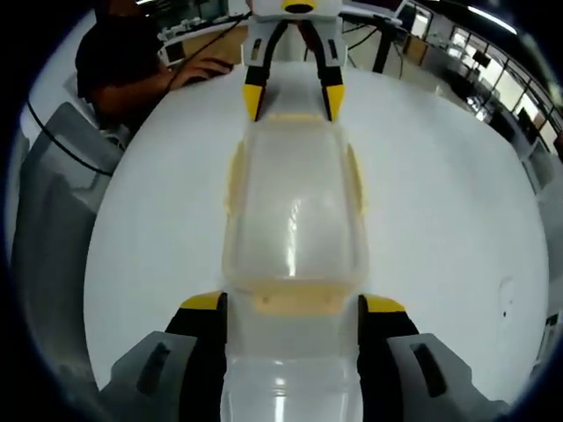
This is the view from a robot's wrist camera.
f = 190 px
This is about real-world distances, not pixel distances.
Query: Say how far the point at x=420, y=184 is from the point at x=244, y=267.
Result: The straight-line distance between the point at x=420, y=184 and the point at x=244, y=267 is 19.9cm.
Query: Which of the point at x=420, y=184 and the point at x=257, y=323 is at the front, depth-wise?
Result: Depth-wise, of the point at x=420, y=184 and the point at x=257, y=323, the nearer is the point at x=257, y=323.
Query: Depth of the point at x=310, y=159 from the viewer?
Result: Seen from the camera, the point at x=310, y=159 lies at a depth of 17.7cm.
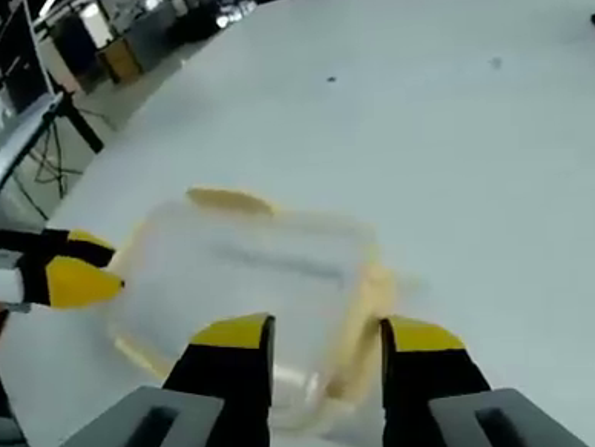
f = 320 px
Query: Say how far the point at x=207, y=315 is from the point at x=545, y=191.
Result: The straight-line distance between the point at x=207, y=315 and the point at x=545, y=191 is 26.8cm.
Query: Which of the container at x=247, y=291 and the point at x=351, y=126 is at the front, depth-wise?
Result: Depth-wise, of the container at x=247, y=291 and the point at x=351, y=126, the nearer is the container at x=247, y=291.
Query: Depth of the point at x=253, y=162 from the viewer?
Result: Seen from the camera, the point at x=253, y=162 lies at a depth of 33.8cm.
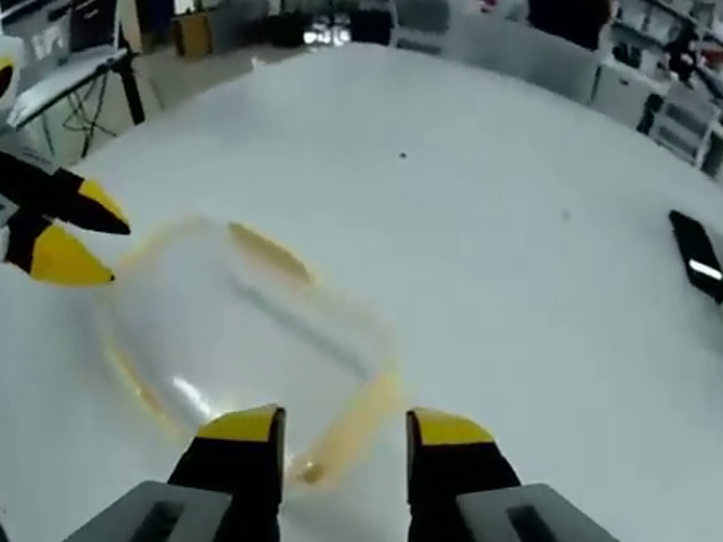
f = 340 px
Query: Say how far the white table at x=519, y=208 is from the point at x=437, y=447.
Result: The straight-line distance between the white table at x=519, y=208 and the point at x=437, y=447 is 31.9cm.
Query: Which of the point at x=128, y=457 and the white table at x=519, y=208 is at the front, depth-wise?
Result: Depth-wise, of the point at x=128, y=457 and the white table at x=519, y=208, the nearer is the point at x=128, y=457.
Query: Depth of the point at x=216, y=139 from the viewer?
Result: Seen from the camera, the point at x=216, y=139 lies at a depth of 43.7cm.
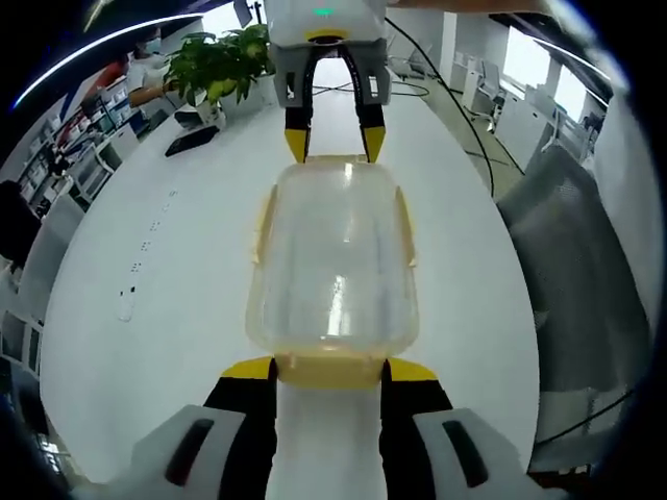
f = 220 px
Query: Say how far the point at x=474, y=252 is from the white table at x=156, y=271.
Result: The straight-line distance between the point at x=474, y=252 and the white table at x=156, y=271 is 45.0cm.
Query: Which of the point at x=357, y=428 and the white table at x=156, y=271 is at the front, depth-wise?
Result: Depth-wise, of the point at x=357, y=428 and the white table at x=156, y=271, the nearer is the point at x=357, y=428.
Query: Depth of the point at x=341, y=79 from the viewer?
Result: Seen from the camera, the point at x=341, y=79 lies at a depth of 68.0cm.
